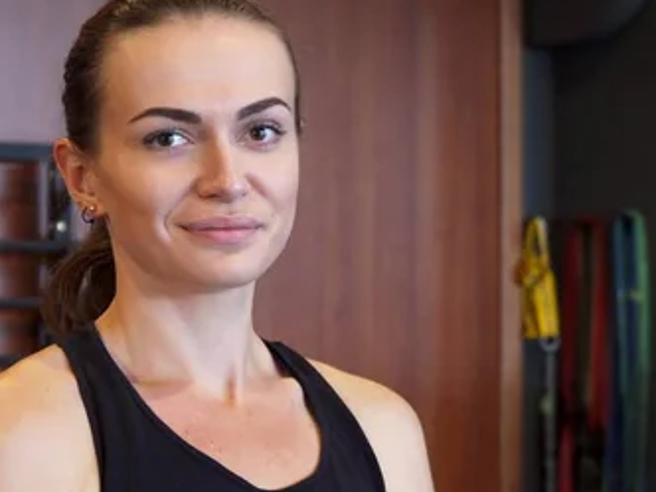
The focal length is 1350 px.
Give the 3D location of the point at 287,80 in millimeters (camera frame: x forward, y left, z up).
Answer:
(1049, 31, 128)

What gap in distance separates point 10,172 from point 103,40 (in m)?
1.53

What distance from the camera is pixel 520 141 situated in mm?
3134

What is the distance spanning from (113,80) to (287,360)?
290 millimetres

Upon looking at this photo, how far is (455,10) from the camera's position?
305 cm

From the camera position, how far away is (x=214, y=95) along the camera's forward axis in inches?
38.6

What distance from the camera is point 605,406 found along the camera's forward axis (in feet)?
9.71

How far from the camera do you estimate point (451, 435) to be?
303 cm

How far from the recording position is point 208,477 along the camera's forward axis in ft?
3.15

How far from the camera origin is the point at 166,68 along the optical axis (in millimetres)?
981

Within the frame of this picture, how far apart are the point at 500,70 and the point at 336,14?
0.44m

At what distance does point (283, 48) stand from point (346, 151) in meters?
1.85

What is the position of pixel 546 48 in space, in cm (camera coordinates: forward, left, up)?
(319, -52, 47)

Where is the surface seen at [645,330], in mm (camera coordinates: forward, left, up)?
(2865, -681, -182)

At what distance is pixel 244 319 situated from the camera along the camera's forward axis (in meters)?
1.07

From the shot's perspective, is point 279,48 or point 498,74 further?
point 498,74

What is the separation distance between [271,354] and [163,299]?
6.1 inches

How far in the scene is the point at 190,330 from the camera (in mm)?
1045

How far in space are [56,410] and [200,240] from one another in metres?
0.16

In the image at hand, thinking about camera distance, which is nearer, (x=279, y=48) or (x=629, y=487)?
(x=279, y=48)

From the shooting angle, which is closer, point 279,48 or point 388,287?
point 279,48
